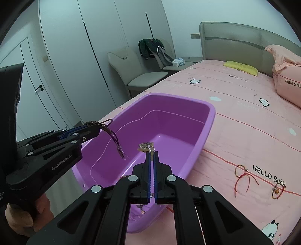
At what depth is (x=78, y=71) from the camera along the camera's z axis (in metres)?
1.017

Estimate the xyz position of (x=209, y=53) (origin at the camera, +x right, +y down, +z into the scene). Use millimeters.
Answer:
(865, -1121, 1286)

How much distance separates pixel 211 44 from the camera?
1164mm

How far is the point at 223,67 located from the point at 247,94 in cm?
69.1

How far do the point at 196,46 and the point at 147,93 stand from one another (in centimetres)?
156.5

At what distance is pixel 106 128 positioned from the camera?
0.556 ft

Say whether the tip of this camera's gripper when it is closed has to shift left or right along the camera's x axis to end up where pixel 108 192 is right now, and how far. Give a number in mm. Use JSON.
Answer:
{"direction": "left", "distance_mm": 32}

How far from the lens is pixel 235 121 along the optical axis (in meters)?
0.452

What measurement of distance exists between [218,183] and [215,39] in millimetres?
1741

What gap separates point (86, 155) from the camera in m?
0.275

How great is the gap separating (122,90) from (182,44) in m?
1.432

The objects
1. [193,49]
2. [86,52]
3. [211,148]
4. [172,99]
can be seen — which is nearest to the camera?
[172,99]

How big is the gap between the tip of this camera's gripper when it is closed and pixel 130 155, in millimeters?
302

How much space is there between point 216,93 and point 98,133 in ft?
2.512

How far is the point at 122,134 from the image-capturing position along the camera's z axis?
1.193 ft

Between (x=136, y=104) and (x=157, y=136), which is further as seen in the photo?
(x=157, y=136)

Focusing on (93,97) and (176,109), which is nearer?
(176,109)

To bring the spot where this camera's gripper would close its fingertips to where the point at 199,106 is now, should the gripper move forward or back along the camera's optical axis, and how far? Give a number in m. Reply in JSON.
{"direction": "forward", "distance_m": 0.180}

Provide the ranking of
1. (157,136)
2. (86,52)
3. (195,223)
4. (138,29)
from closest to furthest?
(195,223) < (157,136) < (86,52) < (138,29)

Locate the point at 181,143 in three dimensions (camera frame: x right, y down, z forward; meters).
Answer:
(0.116, 0.056, 0.440)

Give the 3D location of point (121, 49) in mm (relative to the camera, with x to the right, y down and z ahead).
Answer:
(-383, -1017, 1200)

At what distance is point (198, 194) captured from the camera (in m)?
0.068

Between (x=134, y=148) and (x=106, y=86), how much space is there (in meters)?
1.229

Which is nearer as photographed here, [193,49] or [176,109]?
[176,109]

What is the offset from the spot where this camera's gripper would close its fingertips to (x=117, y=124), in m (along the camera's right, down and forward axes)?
(-0.103, -0.048, 0.215)

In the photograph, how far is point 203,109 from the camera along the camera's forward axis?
30.5 cm

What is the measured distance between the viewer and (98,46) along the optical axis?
3.385 ft
